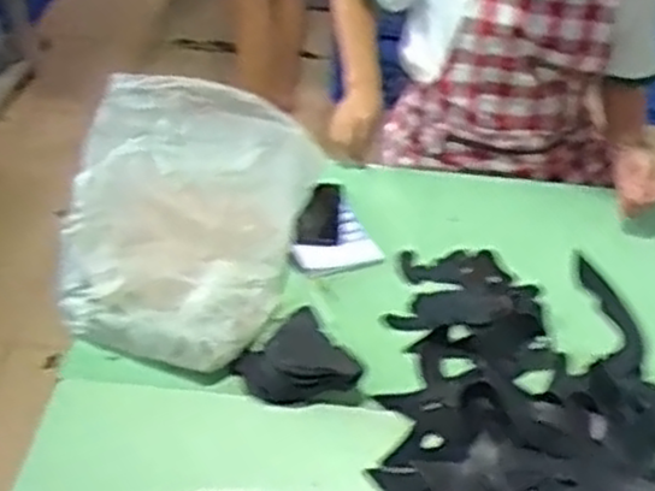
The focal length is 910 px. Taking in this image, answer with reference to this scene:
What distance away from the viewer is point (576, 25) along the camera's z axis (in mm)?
1355

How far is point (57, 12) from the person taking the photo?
2371 mm

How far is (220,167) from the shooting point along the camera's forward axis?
3.924 feet

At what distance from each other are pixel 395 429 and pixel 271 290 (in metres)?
0.26

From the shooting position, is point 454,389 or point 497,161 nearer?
point 454,389

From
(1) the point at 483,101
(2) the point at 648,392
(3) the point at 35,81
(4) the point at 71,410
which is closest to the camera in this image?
(4) the point at 71,410

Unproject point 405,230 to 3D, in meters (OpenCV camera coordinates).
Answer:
(0.113, -0.022, 1.318)

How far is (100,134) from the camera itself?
4.086 feet

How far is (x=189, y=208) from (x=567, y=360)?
20.62 inches

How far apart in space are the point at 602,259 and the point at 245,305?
0.53 meters

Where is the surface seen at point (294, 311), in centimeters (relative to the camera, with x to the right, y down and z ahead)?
(-4.2, 8.3, 115.0)

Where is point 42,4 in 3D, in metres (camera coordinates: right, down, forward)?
(-0.777, -0.659, 2.503)

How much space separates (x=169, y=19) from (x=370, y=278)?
58.45 inches

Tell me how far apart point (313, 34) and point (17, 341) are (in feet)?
3.98

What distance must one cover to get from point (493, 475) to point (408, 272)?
1.150 feet

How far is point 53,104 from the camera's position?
7.931 feet

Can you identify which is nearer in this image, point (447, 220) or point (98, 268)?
point (98, 268)

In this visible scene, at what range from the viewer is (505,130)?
4.756 ft

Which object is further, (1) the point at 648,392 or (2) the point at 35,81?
(2) the point at 35,81

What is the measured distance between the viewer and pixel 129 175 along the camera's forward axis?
1149 millimetres

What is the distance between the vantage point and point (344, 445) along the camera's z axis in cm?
102.0

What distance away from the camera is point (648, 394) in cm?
112.1

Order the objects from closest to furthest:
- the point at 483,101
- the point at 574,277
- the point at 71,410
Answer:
1. the point at 71,410
2. the point at 574,277
3. the point at 483,101
